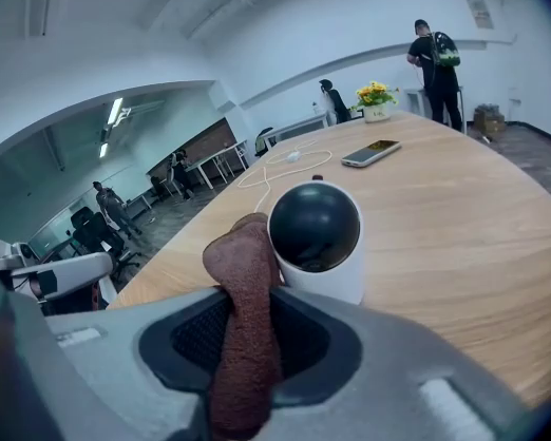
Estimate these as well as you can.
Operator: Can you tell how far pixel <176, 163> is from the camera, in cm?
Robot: 341 cm
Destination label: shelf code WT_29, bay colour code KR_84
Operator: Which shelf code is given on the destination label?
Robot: The shelf code on the label is WT_29.
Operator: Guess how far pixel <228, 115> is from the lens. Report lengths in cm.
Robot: 288 cm
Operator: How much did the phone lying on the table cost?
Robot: The photo can't tell us what the phone cost.
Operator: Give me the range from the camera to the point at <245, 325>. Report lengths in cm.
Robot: 8 cm
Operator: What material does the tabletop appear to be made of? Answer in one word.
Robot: Wood
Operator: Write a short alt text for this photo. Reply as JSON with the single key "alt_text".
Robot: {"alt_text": "Wrist-camera view of a gripper by a white cup with a dark interior on a table, with a phone, yellow flowers and people in the room beyond."}
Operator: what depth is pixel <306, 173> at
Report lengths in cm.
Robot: 41 cm
